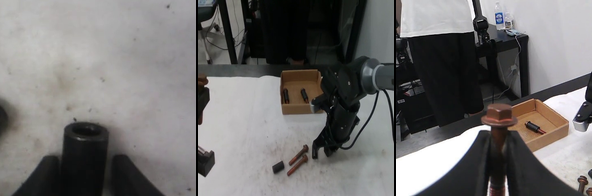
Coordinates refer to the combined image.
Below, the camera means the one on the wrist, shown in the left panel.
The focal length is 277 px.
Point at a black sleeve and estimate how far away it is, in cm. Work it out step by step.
Pixel: (85, 170)
Opposite edges: (61, 168), (104, 172)
Span in pixels = √((104 - 61)² + (172 - 168)²) = 43 px
Physical span ≈ 1.7 cm
Depth = focal length · physical span / span in pixels = 277 · 1.7 / 43 = 11.0 cm
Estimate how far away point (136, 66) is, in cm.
11.2
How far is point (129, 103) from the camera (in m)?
0.116
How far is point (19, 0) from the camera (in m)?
0.108
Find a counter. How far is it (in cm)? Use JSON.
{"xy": [159, 59], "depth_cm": 11.2}
